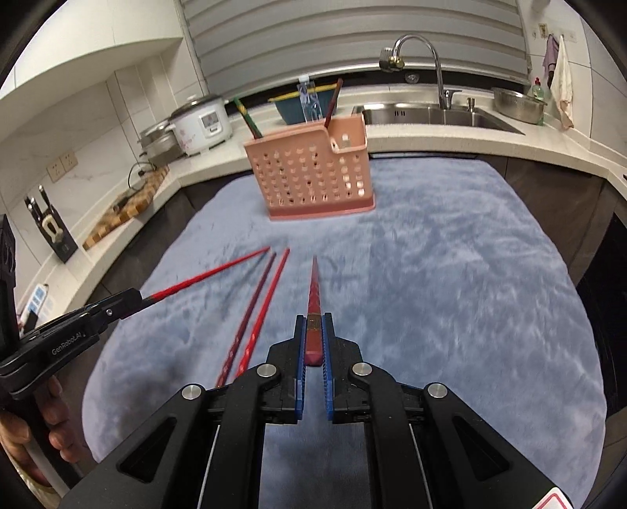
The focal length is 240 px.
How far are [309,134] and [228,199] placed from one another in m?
0.314

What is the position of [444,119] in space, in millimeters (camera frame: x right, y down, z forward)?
(535, -592, 764)

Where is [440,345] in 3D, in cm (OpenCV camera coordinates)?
(11.3, 7.4, 19.0)

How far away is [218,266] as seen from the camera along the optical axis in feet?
1.142

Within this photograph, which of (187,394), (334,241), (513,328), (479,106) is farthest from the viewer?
(479,106)

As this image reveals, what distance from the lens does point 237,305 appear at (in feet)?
0.939

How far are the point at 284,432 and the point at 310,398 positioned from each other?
1.55 inches

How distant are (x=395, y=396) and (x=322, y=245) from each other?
0.275 metres

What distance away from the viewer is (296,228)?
0.379 m

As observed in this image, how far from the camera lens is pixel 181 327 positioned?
276 mm

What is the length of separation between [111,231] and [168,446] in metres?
0.748

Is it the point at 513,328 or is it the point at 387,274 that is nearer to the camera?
the point at 513,328

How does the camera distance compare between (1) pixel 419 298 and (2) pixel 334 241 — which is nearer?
(1) pixel 419 298

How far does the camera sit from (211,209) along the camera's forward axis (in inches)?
20.55

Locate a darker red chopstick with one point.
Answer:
[314,290]

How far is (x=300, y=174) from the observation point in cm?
34.4

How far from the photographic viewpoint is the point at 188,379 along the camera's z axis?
222mm

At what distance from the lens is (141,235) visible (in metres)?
0.569
